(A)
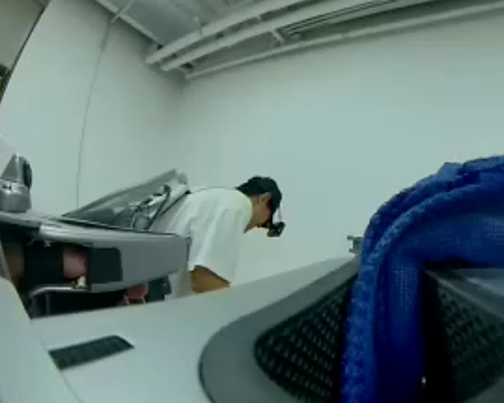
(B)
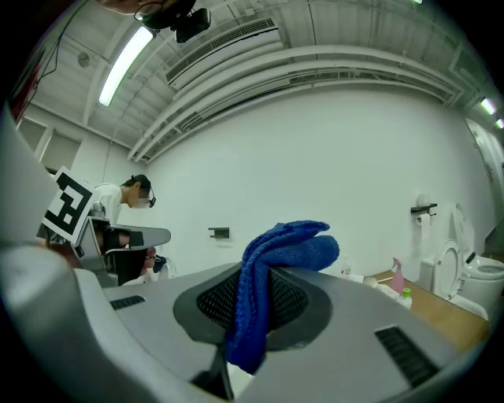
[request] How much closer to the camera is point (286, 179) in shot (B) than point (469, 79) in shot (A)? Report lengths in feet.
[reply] 0.8
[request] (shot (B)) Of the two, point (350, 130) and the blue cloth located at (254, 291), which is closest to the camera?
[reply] blue cloth located at (254, 291)
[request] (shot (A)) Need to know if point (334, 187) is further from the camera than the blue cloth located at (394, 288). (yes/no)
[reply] yes
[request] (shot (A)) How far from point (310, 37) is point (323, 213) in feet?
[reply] 4.8
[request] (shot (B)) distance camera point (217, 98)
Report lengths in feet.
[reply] 3.9
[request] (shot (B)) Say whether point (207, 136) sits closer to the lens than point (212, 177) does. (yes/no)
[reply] no
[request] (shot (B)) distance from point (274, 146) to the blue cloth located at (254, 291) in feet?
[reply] 4.0
